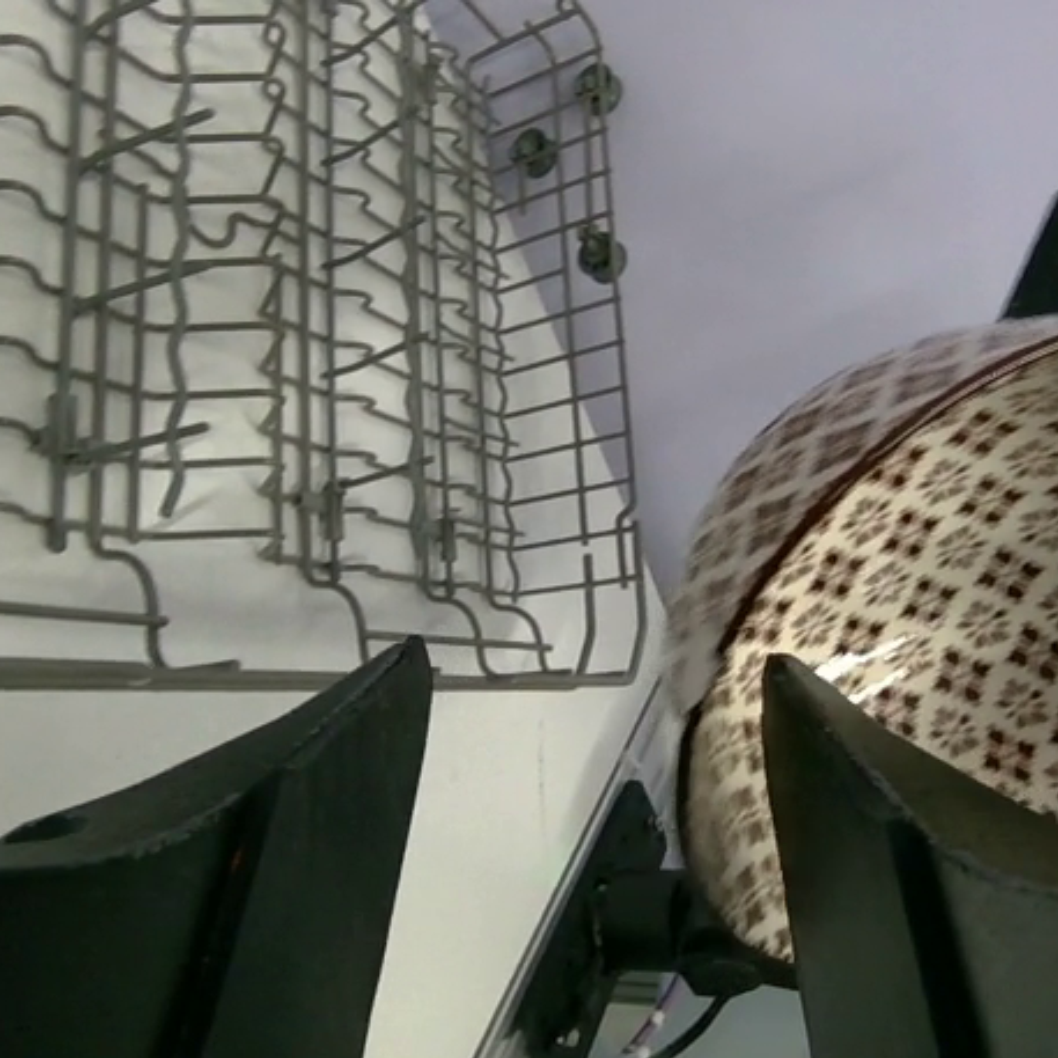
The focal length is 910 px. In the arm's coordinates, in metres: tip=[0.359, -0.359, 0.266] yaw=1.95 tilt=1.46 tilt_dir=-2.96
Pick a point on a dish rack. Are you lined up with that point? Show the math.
Dish rack: at (246, 394)
Going straight down, the gripper lands at: (595, 669)
Error right in the image ≈ 0.083 m (measured parallel to the ground, though from here the point appears left of the landing spot)
Error up in the image ≈ 0.194 m
Image right, in the arm's axes = (cos(yaw), sin(yaw)) = (cos(1.95), sin(1.95)) = (-0.370, 0.929)
Image up, in the arm's axes = (-sin(yaw), cos(yaw)) = (-0.929, -0.370)
Move = error right × image right + error up × image up = 0.083 × (-0.370, 0.929) + 0.194 × (-0.929, -0.370) = (-0.211, 0.005) m
Target = tip + move = (0.359, -0.359) + (-0.211, 0.005) = (0.148, -0.354) m
Distance to move = √((-0.211)² + 0.005²) = 0.211 m
Lined up (within 0.02 m)? 0.211 ≥ 0.02, so no
